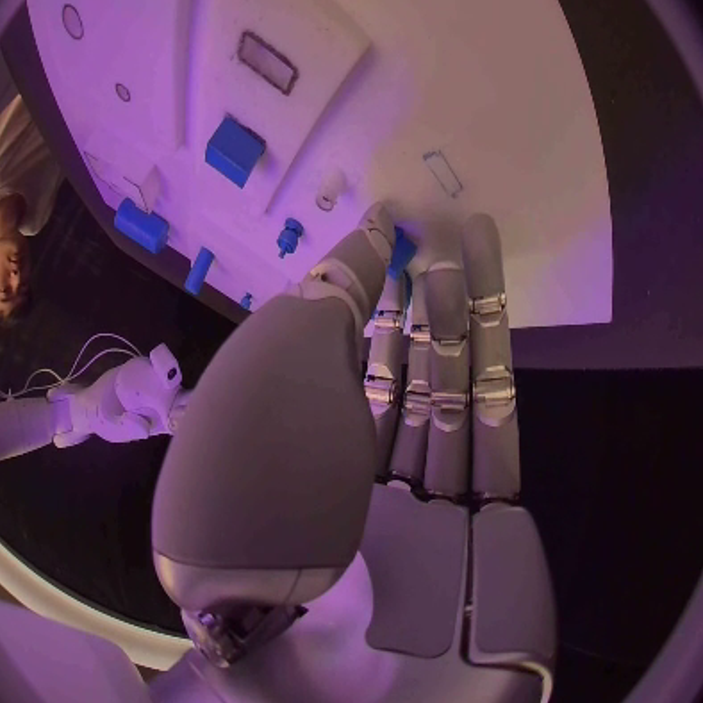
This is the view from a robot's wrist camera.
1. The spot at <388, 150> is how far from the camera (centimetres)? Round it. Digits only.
8
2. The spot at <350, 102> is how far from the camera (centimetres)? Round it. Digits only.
7
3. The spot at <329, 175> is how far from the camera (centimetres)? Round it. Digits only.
10
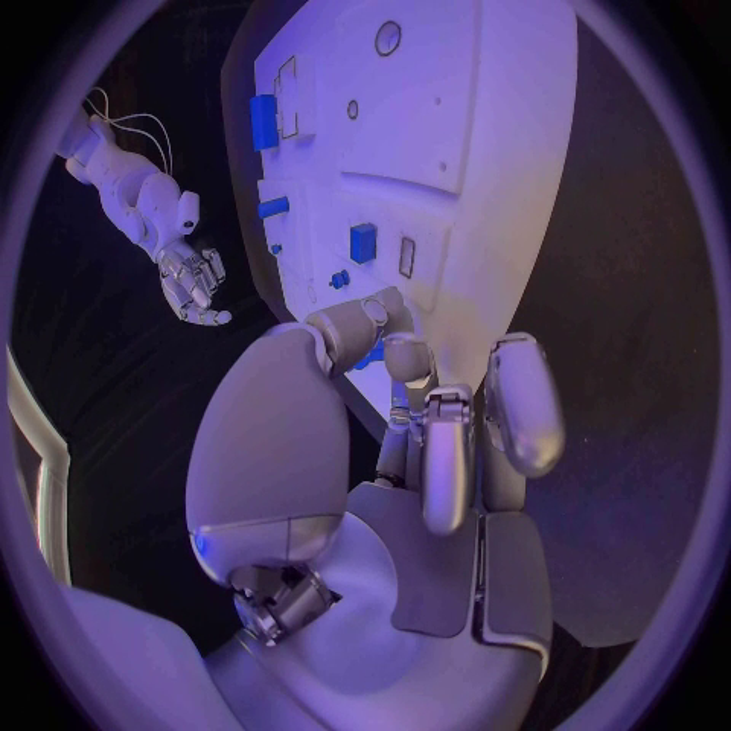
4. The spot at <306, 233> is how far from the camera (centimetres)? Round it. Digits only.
23
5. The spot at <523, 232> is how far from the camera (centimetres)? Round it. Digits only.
8
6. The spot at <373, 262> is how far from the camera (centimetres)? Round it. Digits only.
16
